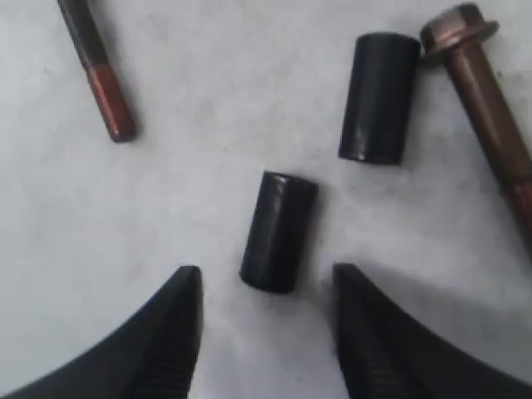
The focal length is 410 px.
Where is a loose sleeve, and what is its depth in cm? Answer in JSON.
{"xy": [278, 232], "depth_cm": 11.7}
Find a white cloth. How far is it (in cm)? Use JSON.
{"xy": [192, 166], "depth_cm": 14.3}
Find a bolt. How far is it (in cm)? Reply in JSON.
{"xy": [486, 100], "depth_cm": 10.6}
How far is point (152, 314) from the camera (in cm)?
8.7
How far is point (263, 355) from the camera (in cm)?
13.5
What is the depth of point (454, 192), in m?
0.118
